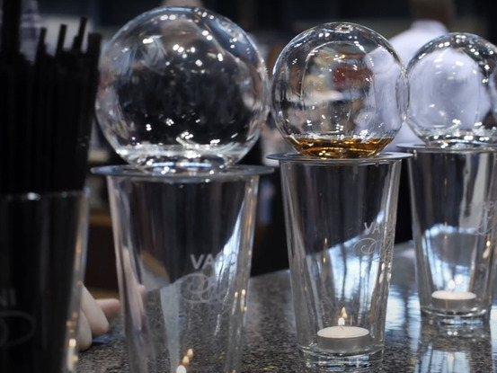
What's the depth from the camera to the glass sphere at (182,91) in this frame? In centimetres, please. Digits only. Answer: 86.8
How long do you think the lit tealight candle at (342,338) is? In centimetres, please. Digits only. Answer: 3.7
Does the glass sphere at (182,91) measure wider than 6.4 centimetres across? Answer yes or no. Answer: Yes
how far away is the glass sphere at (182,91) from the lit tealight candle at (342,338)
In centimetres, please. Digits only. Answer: 23.5
